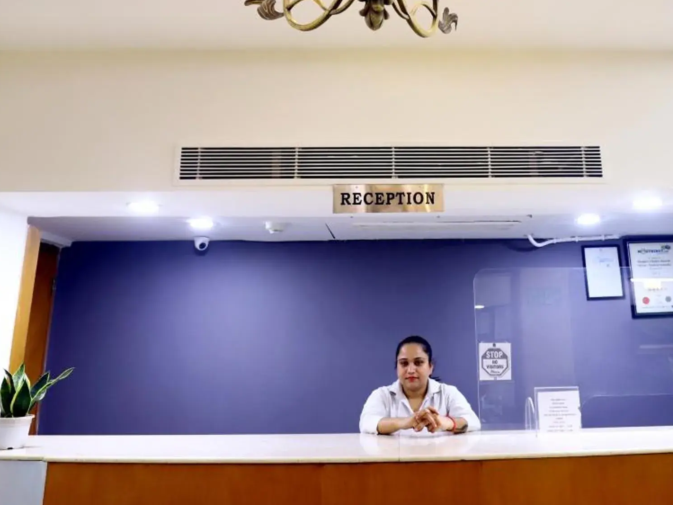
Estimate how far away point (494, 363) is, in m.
3.027
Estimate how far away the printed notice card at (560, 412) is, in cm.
287.7
